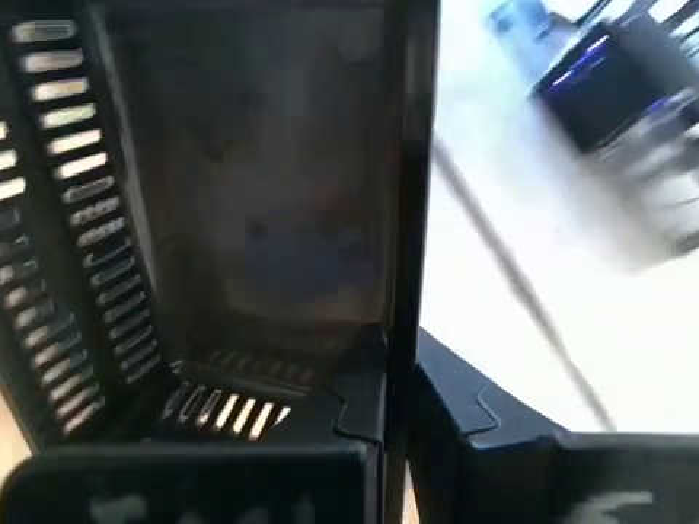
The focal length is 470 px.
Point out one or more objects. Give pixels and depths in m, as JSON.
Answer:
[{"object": "black basket", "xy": [236, 219], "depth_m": 0.171}]

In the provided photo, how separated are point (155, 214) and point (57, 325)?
52 mm

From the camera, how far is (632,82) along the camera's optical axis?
228.4 centimetres

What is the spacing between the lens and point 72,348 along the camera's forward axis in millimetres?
163

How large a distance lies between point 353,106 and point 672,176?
118.71 inches

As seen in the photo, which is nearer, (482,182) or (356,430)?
(356,430)

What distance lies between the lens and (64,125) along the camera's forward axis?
0.155m

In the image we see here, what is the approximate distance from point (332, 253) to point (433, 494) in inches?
4.02

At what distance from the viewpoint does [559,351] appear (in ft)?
5.877

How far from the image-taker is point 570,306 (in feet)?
6.378

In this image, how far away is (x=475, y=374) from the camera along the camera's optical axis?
7.8cm

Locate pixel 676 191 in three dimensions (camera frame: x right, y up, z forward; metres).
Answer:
(1.757, 0.380, 2.539)

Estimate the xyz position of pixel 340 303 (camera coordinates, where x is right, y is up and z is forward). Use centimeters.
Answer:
(-0.4, -1.5, 17.5)

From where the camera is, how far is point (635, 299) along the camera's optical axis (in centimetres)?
218.4

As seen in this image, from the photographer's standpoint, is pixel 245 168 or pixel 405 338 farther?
pixel 245 168

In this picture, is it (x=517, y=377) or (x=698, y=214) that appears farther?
(x=698, y=214)

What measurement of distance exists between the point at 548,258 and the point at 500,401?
6.985 ft

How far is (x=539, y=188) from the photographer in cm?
225.2
